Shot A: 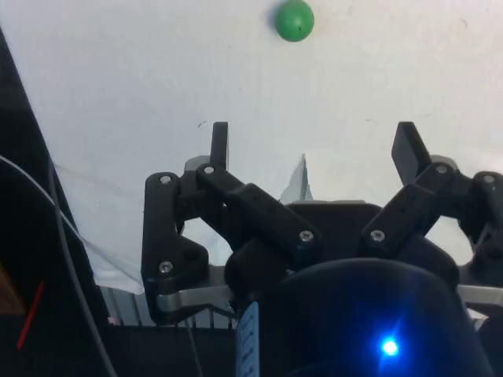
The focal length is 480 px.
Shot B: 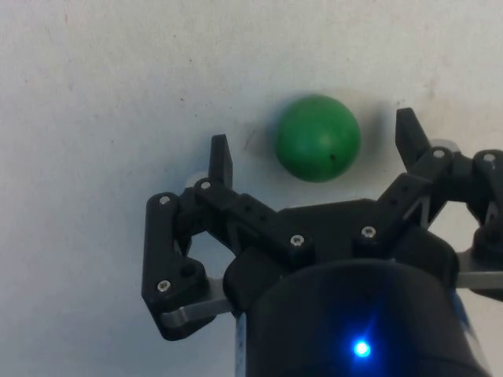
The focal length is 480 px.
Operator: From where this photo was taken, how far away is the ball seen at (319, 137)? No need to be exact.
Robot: Around 22 centimetres
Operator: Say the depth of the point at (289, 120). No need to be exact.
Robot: Around 23 centimetres
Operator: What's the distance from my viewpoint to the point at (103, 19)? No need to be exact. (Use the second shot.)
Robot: Around 22 centimetres
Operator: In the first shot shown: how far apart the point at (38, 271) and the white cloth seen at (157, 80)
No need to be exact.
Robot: Around 81 centimetres
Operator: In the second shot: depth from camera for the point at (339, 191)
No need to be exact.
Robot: Around 28 centimetres
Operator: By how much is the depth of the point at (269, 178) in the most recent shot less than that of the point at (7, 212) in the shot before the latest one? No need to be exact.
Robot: 79 centimetres
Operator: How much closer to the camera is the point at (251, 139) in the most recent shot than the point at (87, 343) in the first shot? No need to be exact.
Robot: 89 centimetres
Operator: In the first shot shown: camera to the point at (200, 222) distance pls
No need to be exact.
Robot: Around 80 centimetres
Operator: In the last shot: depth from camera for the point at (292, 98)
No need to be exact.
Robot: Around 25 centimetres
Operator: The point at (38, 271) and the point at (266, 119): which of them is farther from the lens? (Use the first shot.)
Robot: The point at (38, 271)
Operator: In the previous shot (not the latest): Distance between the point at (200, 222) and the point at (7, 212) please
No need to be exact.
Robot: Around 53 centimetres
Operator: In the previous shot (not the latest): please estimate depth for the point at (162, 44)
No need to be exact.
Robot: Around 57 centimetres
